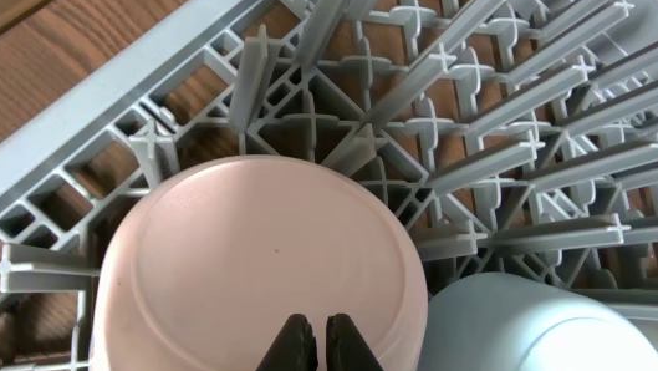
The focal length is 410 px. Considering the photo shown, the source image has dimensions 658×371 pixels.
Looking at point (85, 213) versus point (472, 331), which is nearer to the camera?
point (472, 331)

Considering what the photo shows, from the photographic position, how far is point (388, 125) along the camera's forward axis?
24.7cm

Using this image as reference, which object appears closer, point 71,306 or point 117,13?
point 71,306

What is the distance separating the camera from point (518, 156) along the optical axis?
0.595 feet

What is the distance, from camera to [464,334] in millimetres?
162

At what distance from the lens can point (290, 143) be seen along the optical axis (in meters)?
0.229

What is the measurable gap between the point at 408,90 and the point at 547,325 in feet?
0.375

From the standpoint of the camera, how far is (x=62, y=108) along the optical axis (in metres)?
0.181

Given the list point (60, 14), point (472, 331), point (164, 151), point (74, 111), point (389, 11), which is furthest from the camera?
point (389, 11)

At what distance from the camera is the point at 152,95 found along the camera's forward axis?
0.208m

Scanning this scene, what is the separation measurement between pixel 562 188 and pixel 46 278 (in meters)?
0.292

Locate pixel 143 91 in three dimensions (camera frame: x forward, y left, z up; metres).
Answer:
(0.201, 0.094, 0.048)

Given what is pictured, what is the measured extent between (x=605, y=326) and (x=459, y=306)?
0.176 feet

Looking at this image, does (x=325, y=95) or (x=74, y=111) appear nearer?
(x=74, y=111)

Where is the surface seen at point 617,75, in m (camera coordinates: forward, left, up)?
(0.298, -0.207, 0.079)

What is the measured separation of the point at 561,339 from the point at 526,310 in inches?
0.57

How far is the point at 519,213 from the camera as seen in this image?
0.263 metres

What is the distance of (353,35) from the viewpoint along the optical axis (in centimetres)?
25.7

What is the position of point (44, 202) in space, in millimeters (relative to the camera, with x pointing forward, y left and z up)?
(191, 140, -8)

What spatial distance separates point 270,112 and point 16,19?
0.143 metres

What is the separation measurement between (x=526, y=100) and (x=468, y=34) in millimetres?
49

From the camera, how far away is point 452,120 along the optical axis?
25.4 centimetres

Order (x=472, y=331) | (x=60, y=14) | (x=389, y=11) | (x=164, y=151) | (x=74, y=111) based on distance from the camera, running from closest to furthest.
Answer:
(x=164, y=151) → (x=472, y=331) → (x=74, y=111) → (x=60, y=14) → (x=389, y=11)
